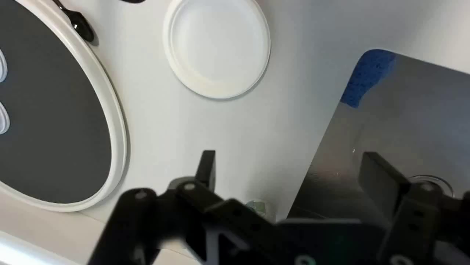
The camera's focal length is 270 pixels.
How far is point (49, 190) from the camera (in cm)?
58.3
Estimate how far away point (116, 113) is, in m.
0.445
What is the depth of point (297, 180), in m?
0.437
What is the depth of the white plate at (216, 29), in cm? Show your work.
Actual span: about 15.0 cm
Edge pixels: (164, 49), (270, 49)
Apparent span = 270 - 164 = 106 px
Depth = focal length * actual span / apparent span = 270 * 15.0 / 106 = 38.2 cm
